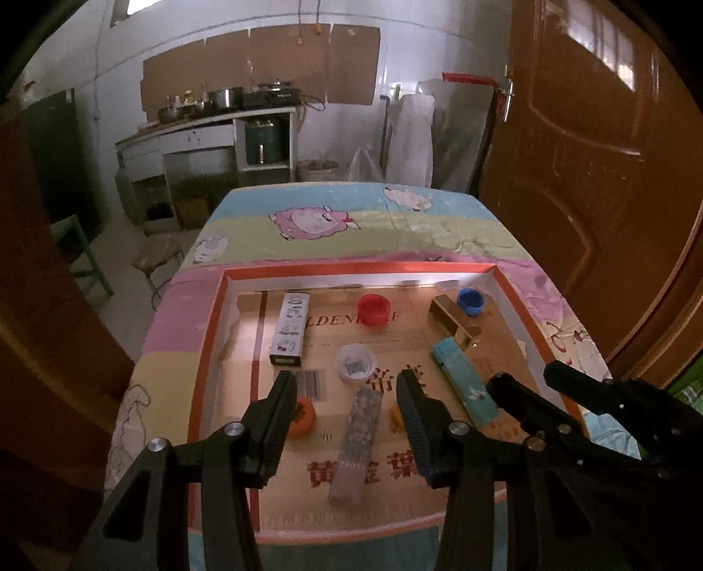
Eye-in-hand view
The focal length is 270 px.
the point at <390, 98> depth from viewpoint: 151.6 cm
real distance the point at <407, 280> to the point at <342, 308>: 7.9 cm
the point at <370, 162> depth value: 116.1 cm
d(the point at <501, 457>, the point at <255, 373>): 18.6 cm
